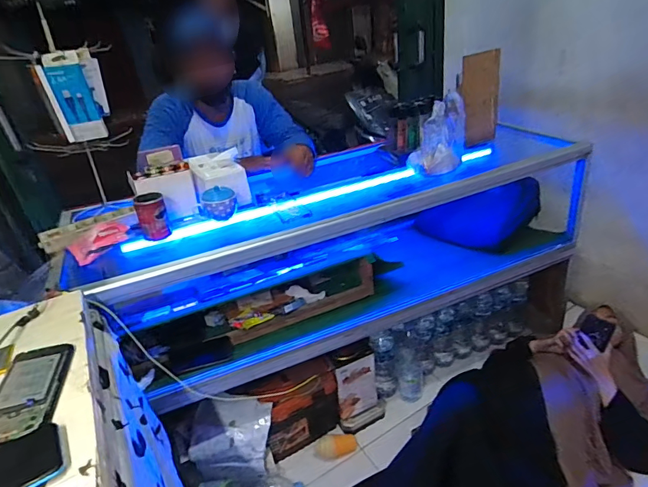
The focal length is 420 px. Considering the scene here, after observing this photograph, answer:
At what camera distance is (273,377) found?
1.337 meters

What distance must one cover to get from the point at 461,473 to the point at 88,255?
1081 millimetres

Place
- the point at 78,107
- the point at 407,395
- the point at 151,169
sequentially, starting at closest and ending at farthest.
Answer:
the point at 78,107 → the point at 151,169 → the point at 407,395

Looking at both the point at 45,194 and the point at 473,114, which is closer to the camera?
the point at 45,194

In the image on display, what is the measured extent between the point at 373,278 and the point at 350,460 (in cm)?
58.8

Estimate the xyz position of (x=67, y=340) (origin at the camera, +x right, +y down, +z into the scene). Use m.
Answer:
(-0.387, 0.146, 0.639)

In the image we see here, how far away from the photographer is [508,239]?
1645 millimetres

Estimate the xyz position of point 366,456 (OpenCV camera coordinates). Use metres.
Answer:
(0.136, 0.685, 1.363)

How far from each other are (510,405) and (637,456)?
1.214 feet

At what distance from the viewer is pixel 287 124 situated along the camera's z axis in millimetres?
1571

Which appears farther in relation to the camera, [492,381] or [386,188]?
[492,381]

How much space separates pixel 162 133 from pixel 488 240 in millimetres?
1225

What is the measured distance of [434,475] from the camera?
1.113m

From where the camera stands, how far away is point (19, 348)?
628 millimetres

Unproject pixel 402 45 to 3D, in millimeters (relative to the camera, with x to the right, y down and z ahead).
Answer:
(357, -902, 1935)

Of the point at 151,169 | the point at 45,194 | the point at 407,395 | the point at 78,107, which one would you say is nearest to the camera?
the point at 78,107

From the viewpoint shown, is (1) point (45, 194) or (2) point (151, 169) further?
(1) point (45, 194)

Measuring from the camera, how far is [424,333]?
1.538m

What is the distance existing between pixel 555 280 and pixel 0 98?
1.846 m

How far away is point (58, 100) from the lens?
3.060 feet

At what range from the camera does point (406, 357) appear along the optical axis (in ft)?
4.945

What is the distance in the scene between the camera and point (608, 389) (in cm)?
125.5

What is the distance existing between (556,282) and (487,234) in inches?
13.02
